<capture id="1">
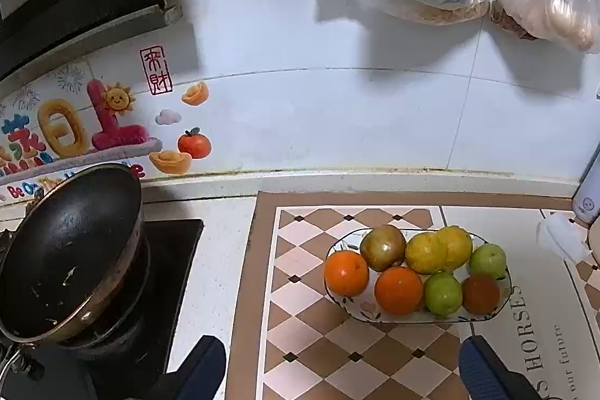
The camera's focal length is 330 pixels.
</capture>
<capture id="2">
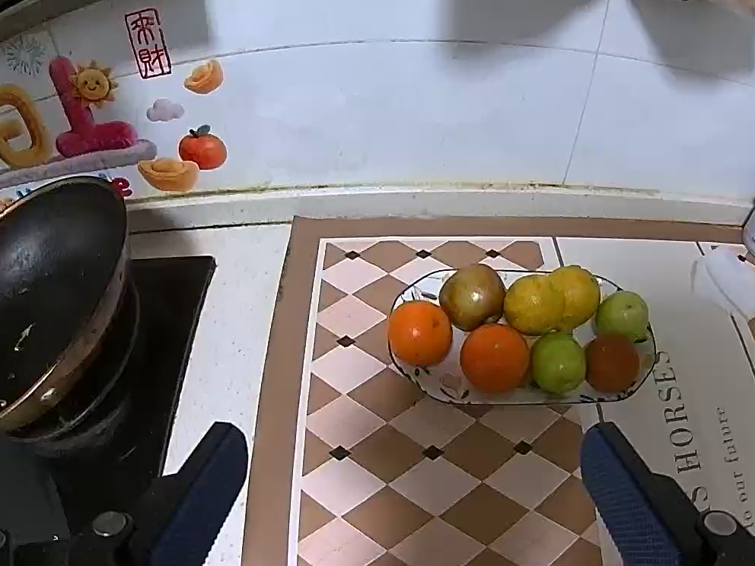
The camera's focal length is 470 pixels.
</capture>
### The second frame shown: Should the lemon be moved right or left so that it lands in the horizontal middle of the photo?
left

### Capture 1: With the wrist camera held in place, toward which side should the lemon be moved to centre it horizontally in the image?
left

